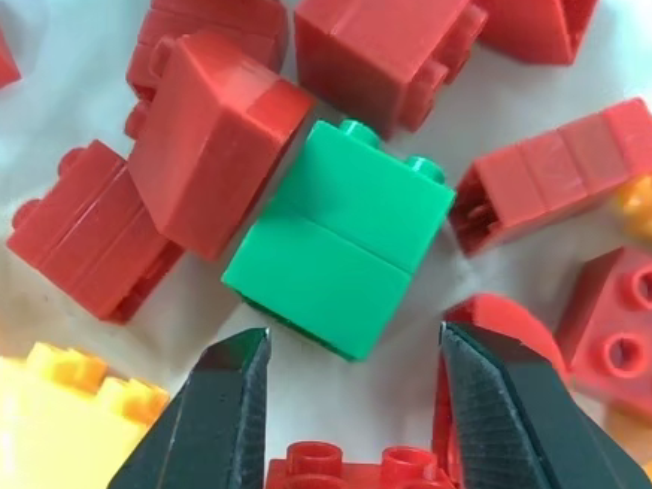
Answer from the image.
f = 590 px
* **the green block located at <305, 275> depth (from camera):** 108 mm.
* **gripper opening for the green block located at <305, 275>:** 18 mm.
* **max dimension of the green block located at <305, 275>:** 30 mm.
